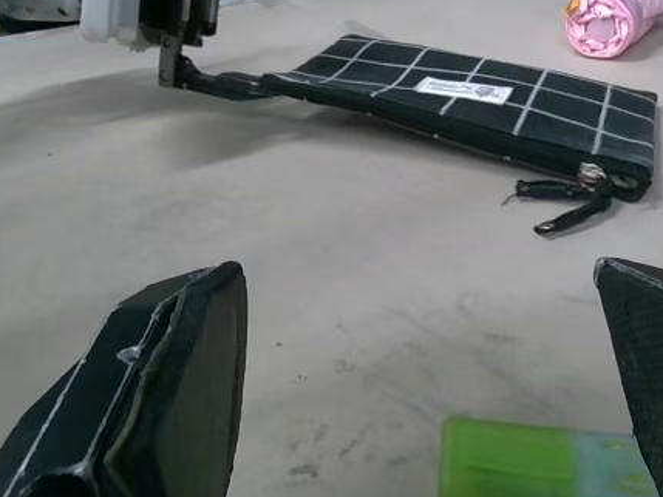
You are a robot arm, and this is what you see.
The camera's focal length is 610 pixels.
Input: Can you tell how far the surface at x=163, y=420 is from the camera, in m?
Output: Somewhere near 0.063 m.
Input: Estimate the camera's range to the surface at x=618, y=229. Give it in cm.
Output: Roughly 27.8 cm.
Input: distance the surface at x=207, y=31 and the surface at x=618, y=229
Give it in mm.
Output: approx 244 mm
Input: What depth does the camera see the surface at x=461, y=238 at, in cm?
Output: Looks like 27.7 cm.
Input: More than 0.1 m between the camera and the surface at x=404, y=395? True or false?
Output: True.
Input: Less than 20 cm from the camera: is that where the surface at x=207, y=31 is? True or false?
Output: False.
